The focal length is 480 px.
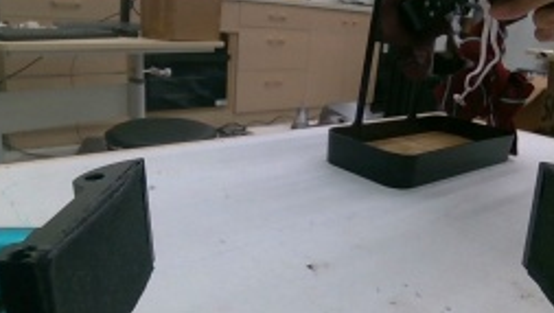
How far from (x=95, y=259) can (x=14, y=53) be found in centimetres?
139.2

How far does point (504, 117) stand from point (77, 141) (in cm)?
189.0

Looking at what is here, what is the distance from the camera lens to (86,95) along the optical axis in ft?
6.236

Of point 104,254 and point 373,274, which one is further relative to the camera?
point 373,274

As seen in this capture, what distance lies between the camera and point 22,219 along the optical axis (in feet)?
0.973

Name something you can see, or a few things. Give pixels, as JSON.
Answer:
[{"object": "tray", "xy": [419, 152]}]

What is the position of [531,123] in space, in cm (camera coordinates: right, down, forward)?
(116.0, -14.9, 212.8)

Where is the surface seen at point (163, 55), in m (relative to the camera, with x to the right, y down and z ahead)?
(-0.612, -0.543, 2.581)

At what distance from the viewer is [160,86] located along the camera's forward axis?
2630mm

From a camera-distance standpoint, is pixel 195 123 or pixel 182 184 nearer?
pixel 182 184

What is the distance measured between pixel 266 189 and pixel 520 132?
0.428 meters

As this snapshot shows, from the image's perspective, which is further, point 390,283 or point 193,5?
point 193,5

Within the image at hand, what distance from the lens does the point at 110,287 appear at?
0.082 m

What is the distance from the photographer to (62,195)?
1.099ft

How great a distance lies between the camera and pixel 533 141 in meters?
0.594

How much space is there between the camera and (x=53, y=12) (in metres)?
2.299

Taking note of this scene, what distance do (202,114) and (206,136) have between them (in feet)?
4.960

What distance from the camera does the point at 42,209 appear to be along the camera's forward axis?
0.312 m
